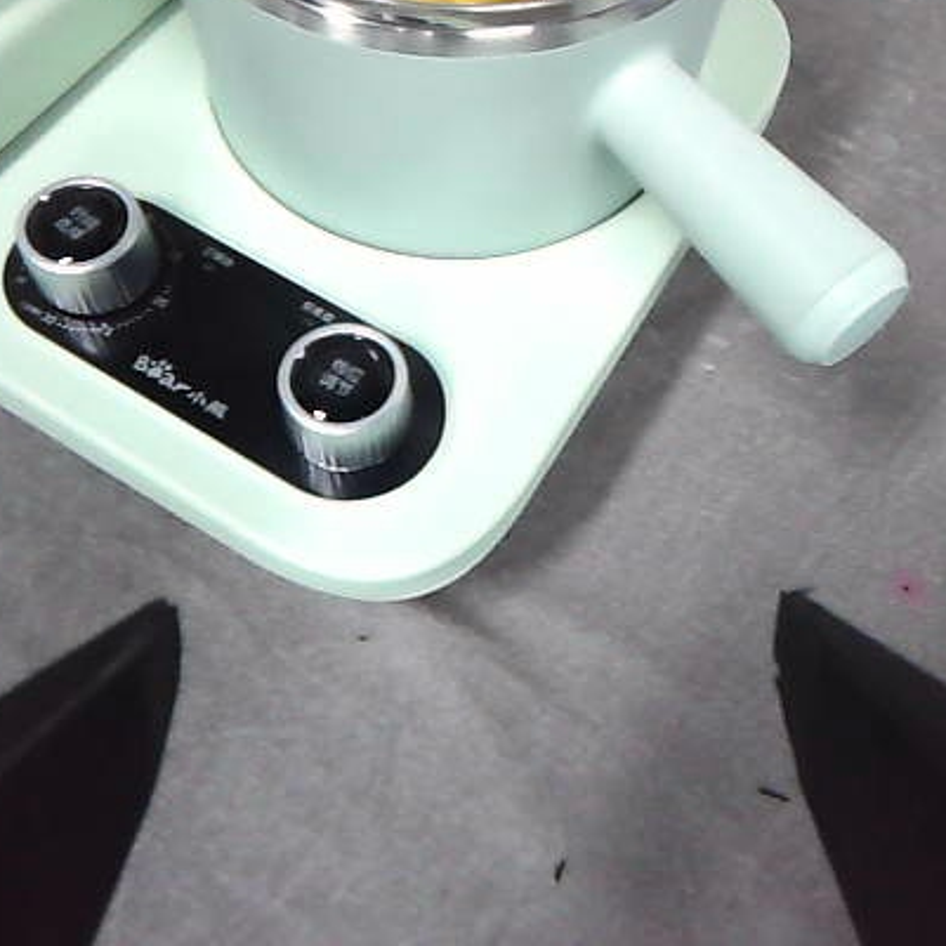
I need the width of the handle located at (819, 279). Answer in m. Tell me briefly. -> Somewhere near 0.028 m.
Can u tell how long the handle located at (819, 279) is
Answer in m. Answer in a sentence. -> I'd guess 0.086 m.
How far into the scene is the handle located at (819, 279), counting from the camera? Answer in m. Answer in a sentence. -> I'd estimate 0.230 m.
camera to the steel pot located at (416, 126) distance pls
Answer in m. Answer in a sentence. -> It's roughly 0.260 m from the lens.
